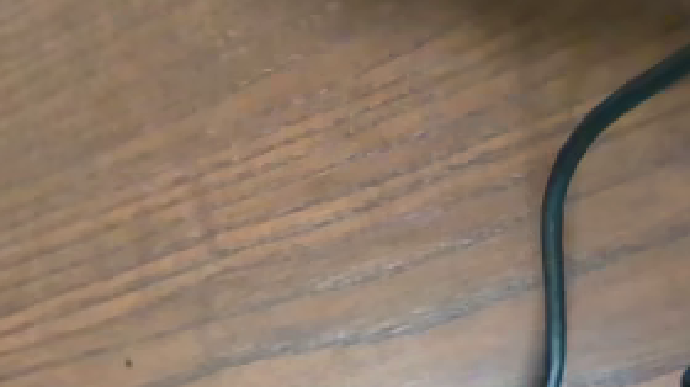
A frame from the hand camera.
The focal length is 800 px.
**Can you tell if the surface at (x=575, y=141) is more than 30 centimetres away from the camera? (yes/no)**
No.

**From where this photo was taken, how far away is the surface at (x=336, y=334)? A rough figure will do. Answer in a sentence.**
From the viewpoint of this photo, the surface at (x=336, y=334) is 23 centimetres away.

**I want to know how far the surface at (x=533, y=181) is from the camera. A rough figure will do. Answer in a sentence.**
The range from the camera to the surface at (x=533, y=181) is 22 centimetres.

